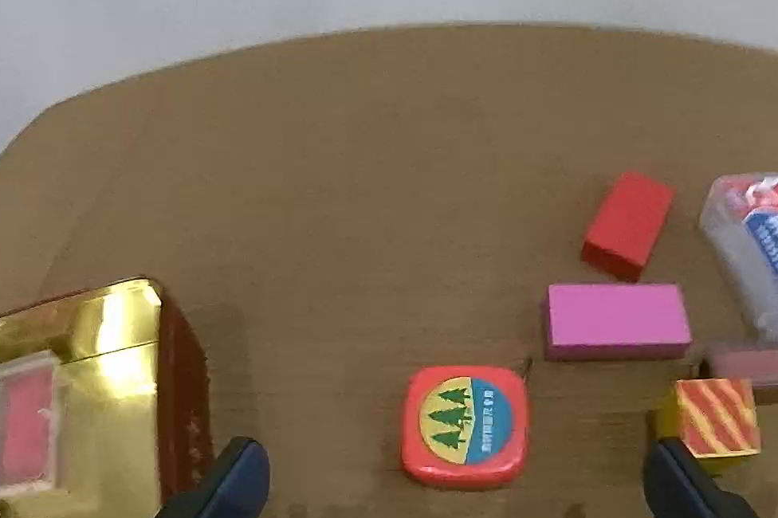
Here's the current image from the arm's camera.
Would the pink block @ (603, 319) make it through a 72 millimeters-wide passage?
Yep
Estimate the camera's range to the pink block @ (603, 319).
About 193 millimeters
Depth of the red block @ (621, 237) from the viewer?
About 216 millimeters
